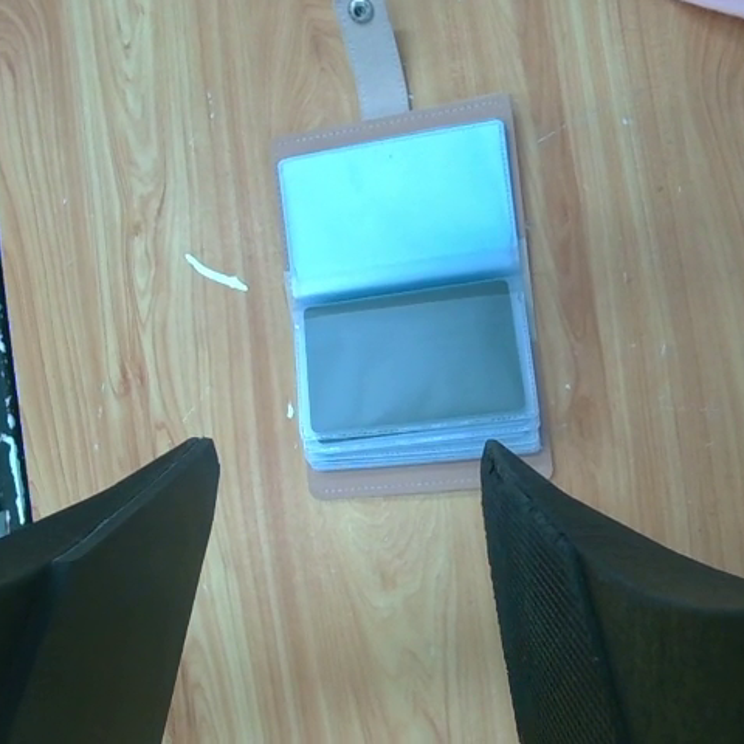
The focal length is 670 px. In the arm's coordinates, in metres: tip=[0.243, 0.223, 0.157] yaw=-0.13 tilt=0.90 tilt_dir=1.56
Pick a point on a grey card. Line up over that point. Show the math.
Grey card: at (414, 365)
Where the gripper would land: (397, 425)
Error right in the picture ≈ 0.007 m
Error up in the picture ≈ 0.024 m
Picture right, in the arm's axes = (cos(yaw), sin(yaw)) = (cos(-0.13), sin(-0.13)) = (0.992, -0.130)
Picture up, in the arm's axes = (-sin(yaw), cos(yaw)) = (0.130, 0.992)
Move = error right × picture right + error up × picture up = 0.007 × (0.992, -0.130) + 0.024 × (0.130, 0.992) = (0.010, 0.023) m
Target = tip + move = (0.243, 0.223) + (0.010, 0.023) = (0.253, 0.246) m
Length of the move = √(0.010² + 0.023²) = 0.025 m
Lined up to begin with (within 0.02 m)? 0.025 ≥ 0.02, so no
